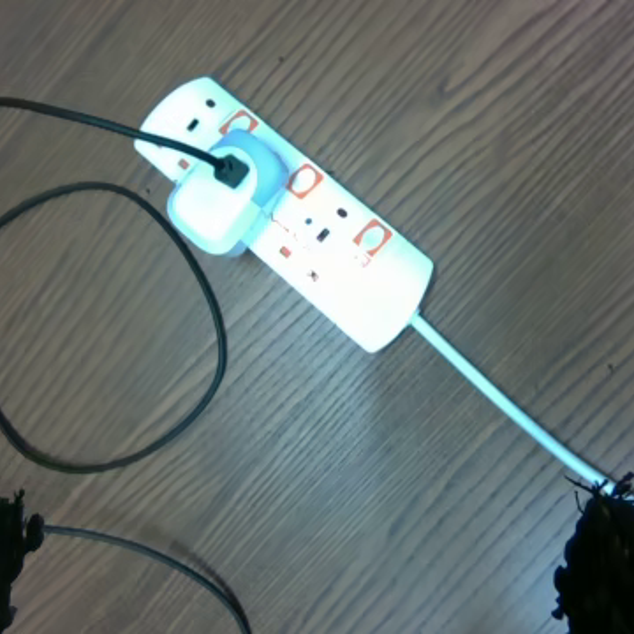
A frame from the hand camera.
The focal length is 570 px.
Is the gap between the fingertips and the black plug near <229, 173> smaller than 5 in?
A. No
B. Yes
A. No
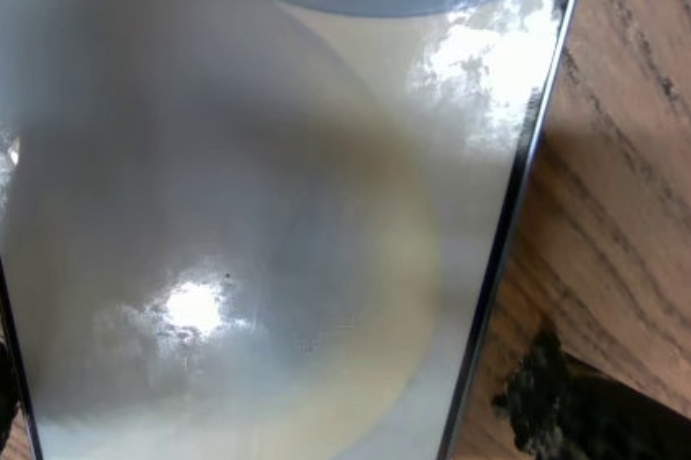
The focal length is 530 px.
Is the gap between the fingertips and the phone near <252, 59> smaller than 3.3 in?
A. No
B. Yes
B. Yes
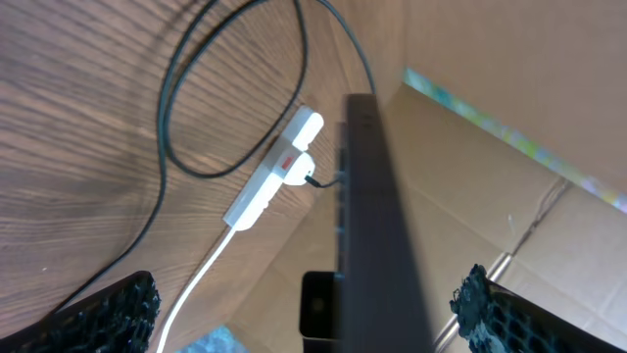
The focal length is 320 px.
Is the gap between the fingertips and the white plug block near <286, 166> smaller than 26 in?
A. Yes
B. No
A. Yes
